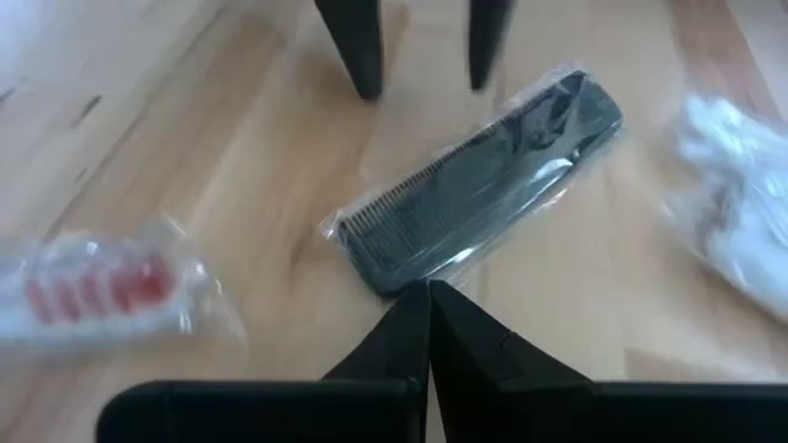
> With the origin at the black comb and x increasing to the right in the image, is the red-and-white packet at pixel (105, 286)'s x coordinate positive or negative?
negative
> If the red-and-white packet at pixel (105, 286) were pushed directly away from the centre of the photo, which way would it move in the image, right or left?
left
